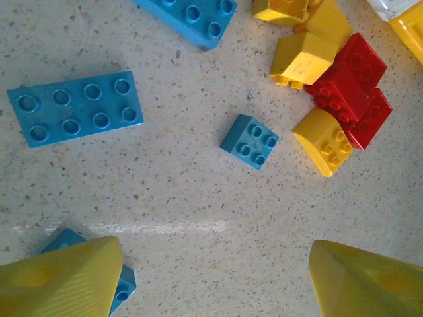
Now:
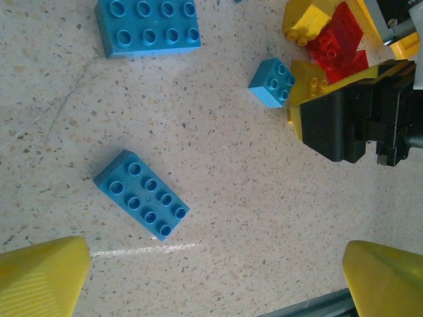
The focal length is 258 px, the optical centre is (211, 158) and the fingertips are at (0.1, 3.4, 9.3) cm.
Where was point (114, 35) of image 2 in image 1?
[27, 133]
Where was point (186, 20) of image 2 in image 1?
[120, 99]
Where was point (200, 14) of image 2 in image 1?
[153, 75]
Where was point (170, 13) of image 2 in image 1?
[97, 95]
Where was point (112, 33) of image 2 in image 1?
[24, 129]
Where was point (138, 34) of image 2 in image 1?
[57, 126]
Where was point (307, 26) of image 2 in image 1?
[300, 73]
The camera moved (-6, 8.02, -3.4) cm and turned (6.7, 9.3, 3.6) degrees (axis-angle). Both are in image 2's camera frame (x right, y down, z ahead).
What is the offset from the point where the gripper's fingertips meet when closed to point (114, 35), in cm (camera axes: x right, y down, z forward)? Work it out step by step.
Match in image 1: (27, 133)
Lens distortion: small
Corrected for the turn = (27, 133) rotated by (-6.7, -9.3, -3.6) degrees = (-45, 177)
Disparity in x = -45 - 114 = -159 px
Pixels from centre = -45 - 211 = -256 px
Depth = (focal length * move right - pixels from centre * move ahead) / disparity = (258 * (-6) - (-256) * (-3.4)) / (-159) = (-1548 - 870.4) / (-159) = -2418.4 / (-159) = 15.2 cm
Right of the camera = (x - centre x) * depth / focal length = (114 - 211) * 15.2 / 258 = -5.7 cm
Down from the camera = (y - centre y) * depth / focal length = (35 - 158) * 15.2 / 258 = -7.2 cm
Offset = (right, down, depth) - fingertips = (-5.7, -7.2, 15.2) - (0.1, 3.4, 9.3) = (-5.8, -10.6, 5.9) cm
Between the fingers? no
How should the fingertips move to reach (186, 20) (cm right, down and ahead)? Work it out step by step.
Match in image 1: (120, 99)
Lens distortion: small
Corrected for the turn = (120, 99) rotated by (-6.7, -9.3, -3.6) degrees = (69, 134)
Disparity in x = 69 - 186 = -117 px
Pixels from centre = 69 - 211 = -142 px
Depth = (focal length * move right - pixels from centre * move ahead) / disparity = (258 * (-6) - (-142) * (-3.4)) / (-117) = (-1548 - 482.8) / (-117) = -2030.8 / (-117) = 17.4 cm
Right of the camera = (x - centre x) * depth / focal length = (186 - 211) * 17.4 / 258 = -1.7 cm
Down from the camera = (y - centre y) * depth / focal length = (20 - 158) * 17.4 / 258 = -9.3 cm
Offset = (right, down, depth) - fingertips = (-1.7, -9.3, 17.4) - (0.1, 3.4, 9.3) = (-1.8, -12.7, 8.1) cm
Between the fingers? no
